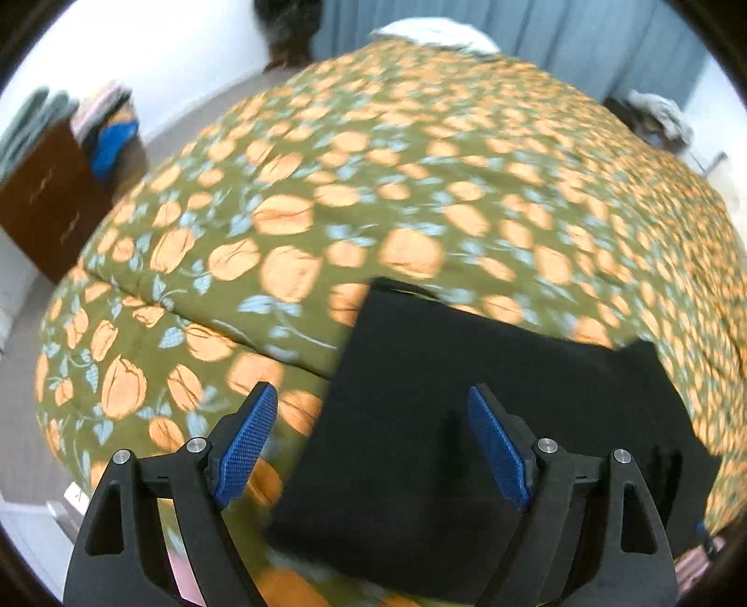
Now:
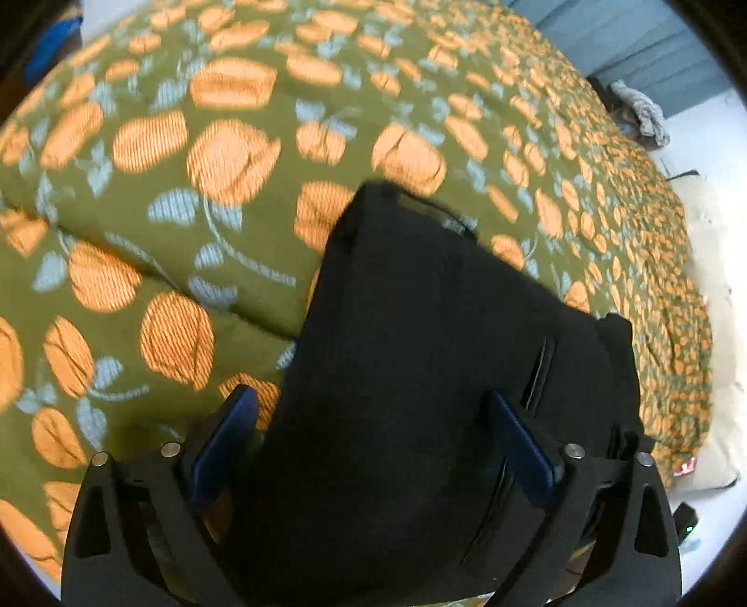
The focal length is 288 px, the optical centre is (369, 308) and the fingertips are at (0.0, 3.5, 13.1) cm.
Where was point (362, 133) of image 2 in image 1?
[377, 242]
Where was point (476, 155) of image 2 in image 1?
[473, 232]
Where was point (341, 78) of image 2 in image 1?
[359, 197]
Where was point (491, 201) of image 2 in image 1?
[485, 269]
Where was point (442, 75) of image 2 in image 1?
[441, 168]
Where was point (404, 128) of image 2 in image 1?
[408, 229]
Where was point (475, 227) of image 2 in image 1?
[465, 295]
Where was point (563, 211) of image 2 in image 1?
[570, 256]
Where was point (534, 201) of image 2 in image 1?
[535, 257]
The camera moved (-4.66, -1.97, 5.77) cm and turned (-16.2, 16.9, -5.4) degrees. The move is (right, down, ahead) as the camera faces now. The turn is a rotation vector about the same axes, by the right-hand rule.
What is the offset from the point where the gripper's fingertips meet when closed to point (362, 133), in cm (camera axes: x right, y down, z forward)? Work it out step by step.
In image 1: (377, 242)
Lens distortion: large, but it mostly cancels out here
Corrected for the turn = (377, 242) rotated by (16.2, -16.9, 5.4) degrees = (297, 140)
Shift in x = 297 - 362 = -65 px
Pixels from centre = 297 - 369 = -72 px
Depth = (focal length · move right - pixels from centre · move ahead) / shift = (288 · (-4.66) - (-72) · 5.77) / (-65) = (-1342.08 - (-415.44)) / (-65) = -926.64 / (-65) = 14.3 cm
Right of the camera ≈ -0.4 cm
Down from the camera ≈ -10.0 cm
Offset = (right, down, depth) - fingertips = (-0.4, -10.0, 14.3) - (0.0, 3.5, 13.1) = (-0.4, -13.5, 1.2) cm
Between the fingers? no
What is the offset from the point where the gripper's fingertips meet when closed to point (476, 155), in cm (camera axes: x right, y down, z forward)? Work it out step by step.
In image 1: (473, 232)
Lens distortion: too large to triangulate
Depth by eye ≈ 18.4 cm
Right of the camera ≈ 8.0 cm
Down from the camera ≈ -11.5 cm
Offset = (right, down, depth) - fingertips = (8.0, -11.5, 18.4) - (0.0, 3.5, 13.1) = (8.0, -15.0, 5.3) cm
Between the fingers? no
